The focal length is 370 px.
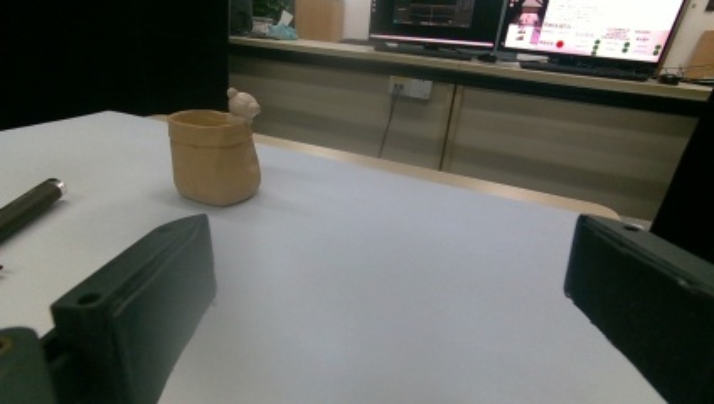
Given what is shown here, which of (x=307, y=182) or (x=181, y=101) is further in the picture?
(x=181, y=101)

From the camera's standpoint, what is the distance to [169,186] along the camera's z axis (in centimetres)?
38.4

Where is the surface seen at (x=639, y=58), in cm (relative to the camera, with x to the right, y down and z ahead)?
(108.3, -55.4, 138.5)

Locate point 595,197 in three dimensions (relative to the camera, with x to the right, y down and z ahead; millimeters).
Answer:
(920, -19, 1394)

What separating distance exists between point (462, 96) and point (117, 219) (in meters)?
1.348

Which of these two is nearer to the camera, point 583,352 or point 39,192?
point 583,352

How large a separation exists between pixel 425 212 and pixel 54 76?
3.425 ft

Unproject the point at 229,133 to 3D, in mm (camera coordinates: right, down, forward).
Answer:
(-113, -62, 329)

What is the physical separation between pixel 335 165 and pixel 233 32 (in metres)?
1.579

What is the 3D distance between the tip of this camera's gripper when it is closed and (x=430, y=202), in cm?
29.1

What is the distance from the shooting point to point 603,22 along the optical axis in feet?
4.553

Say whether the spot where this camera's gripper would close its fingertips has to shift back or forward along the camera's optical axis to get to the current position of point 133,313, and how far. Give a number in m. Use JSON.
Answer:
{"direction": "back", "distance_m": 0.053}

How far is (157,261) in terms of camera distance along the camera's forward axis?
67 mm

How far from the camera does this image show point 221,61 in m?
1.380

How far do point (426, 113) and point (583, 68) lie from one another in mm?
628

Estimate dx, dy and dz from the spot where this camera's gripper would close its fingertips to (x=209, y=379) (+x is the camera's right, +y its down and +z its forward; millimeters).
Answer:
(-83, 82, 73)

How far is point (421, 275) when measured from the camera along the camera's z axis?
27.8cm

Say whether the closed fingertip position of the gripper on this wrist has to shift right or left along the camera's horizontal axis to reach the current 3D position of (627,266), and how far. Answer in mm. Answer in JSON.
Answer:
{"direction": "right", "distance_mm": 43}

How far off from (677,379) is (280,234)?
0.280 m

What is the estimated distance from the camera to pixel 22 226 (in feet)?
0.944

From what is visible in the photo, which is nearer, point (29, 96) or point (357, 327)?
point (357, 327)

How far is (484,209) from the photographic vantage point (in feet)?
1.282

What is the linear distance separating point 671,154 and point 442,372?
4.946ft

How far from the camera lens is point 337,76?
1547mm

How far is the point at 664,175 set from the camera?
4.223 feet

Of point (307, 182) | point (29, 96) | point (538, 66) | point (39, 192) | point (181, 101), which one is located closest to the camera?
point (39, 192)

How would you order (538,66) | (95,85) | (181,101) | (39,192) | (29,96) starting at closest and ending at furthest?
(39,192)
(29,96)
(95,85)
(181,101)
(538,66)
